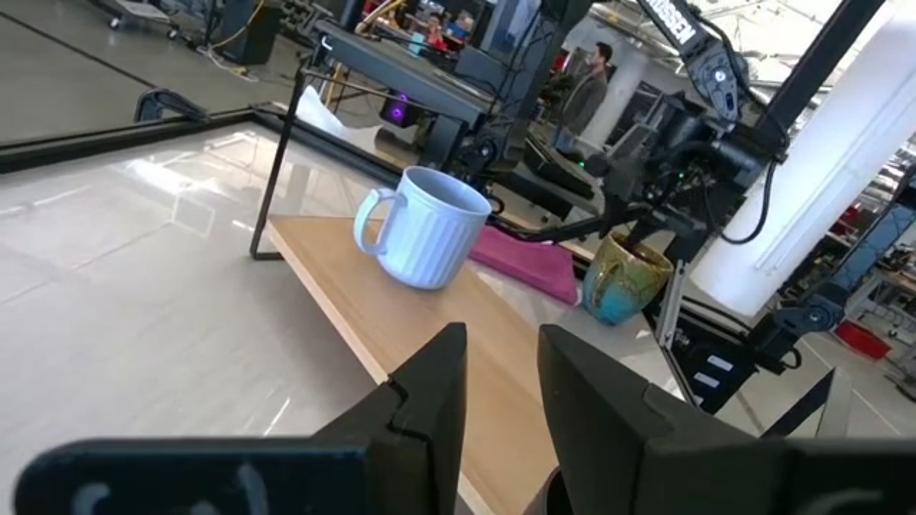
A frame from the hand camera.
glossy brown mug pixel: (x=627, y=279)
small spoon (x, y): No small spoon in this image.
